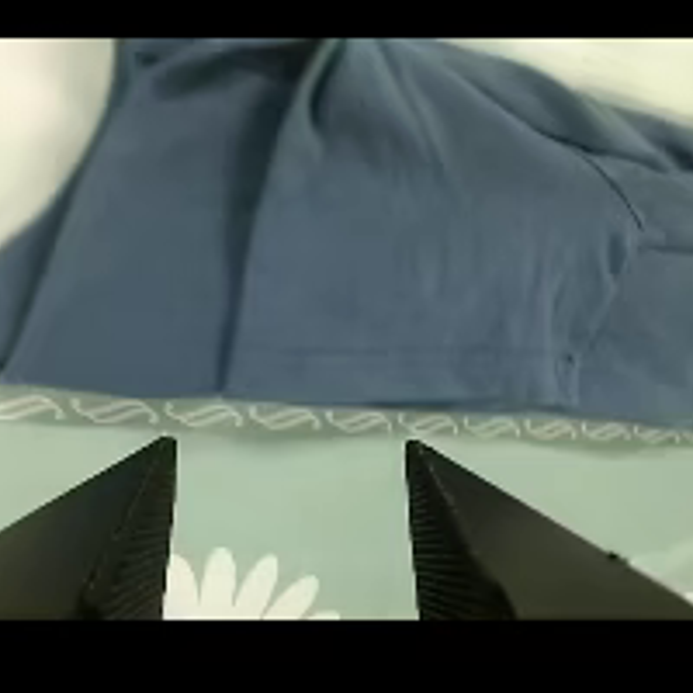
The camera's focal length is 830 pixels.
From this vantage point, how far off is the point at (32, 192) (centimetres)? 28.9
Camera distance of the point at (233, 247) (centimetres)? 32.4
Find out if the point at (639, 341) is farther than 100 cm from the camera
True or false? false
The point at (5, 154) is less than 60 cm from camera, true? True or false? true
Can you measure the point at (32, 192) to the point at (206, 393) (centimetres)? 9.8
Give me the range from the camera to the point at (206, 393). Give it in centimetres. 32.2
